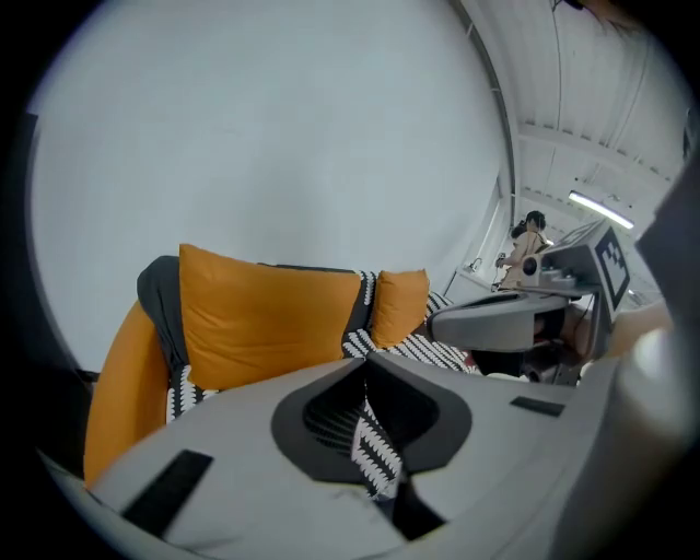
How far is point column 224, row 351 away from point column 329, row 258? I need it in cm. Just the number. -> 55.5
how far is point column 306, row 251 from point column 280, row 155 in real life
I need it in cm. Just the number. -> 37.9
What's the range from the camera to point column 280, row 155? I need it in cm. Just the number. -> 45.4
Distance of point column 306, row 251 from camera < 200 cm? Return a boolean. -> true
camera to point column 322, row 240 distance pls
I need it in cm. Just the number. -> 70.2
